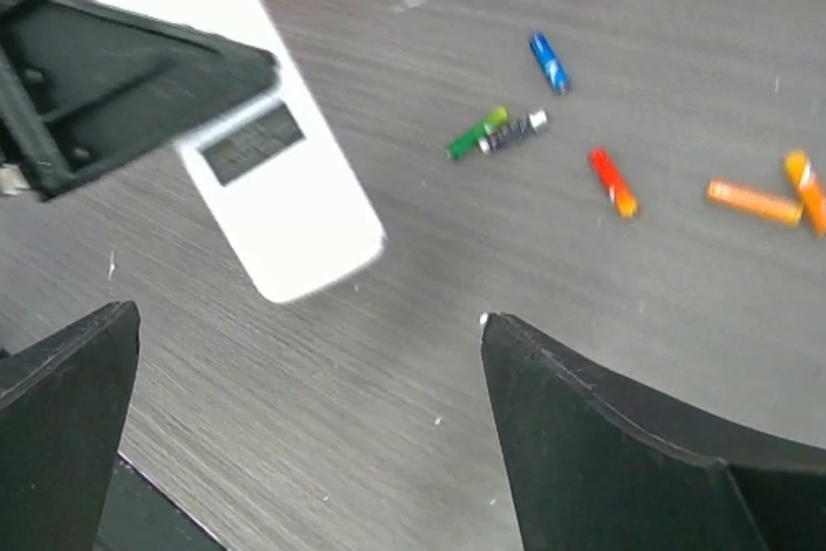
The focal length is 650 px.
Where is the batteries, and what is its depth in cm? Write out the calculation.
Pixel: (611, 181)
Edge pixels: (593, 149), (633, 218)
Size in pixels = sqrt((633 - 593)**2 + (218 - 149)**2) = 80 px
True size ~ 4.5 cm
Distance = focal length * true size / size in pixels = 650 * 4.5 / 80 = 36.6 cm
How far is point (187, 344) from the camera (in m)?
0.433
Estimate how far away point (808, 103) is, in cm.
33.6
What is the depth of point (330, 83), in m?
0.462
